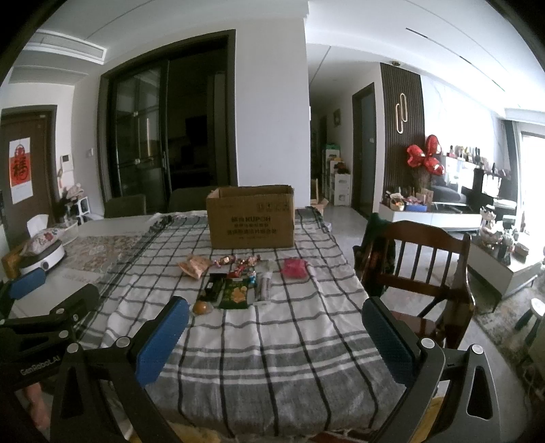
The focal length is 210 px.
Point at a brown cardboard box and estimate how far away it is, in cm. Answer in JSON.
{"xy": [245, 216], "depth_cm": 54.7}
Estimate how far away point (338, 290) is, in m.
0.402
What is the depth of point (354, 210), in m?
3.597
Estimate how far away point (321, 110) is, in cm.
415.2
